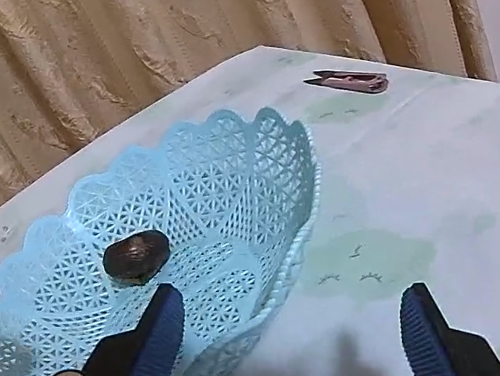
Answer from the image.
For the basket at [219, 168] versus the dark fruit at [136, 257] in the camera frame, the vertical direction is up.
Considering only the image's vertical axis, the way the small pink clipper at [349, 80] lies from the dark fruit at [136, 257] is up.
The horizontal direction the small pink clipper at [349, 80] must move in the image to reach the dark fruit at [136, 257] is left.
